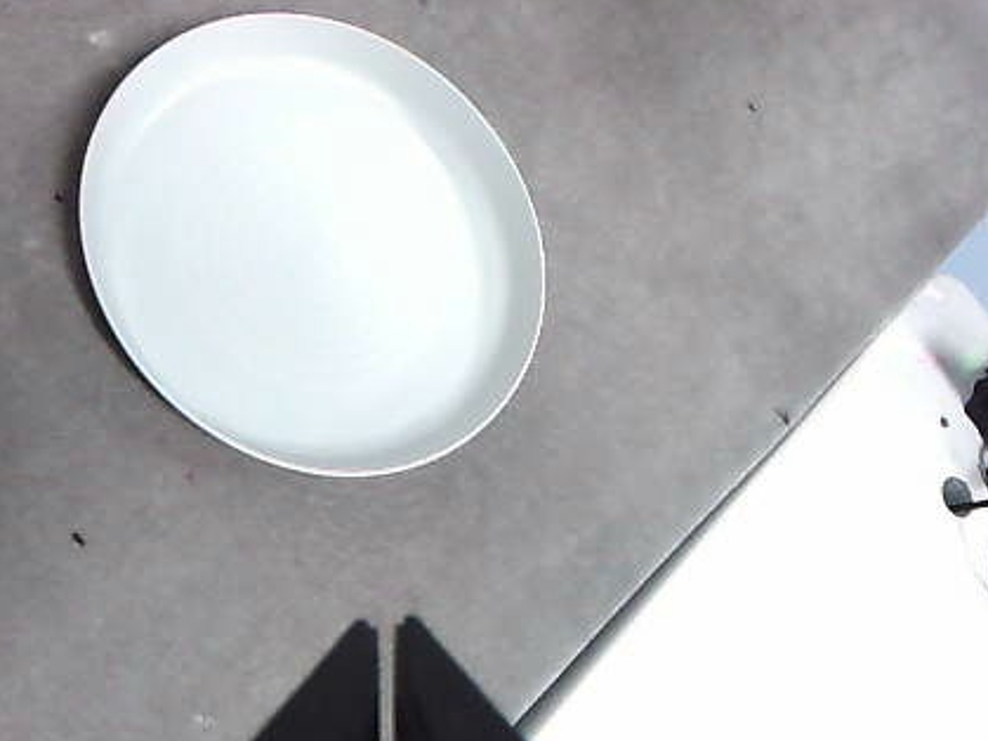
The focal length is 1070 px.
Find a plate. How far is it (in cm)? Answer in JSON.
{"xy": [312, 244], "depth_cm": 42.1}
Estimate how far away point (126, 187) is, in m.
0.392
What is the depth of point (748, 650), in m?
0.455
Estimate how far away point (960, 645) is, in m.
0.504
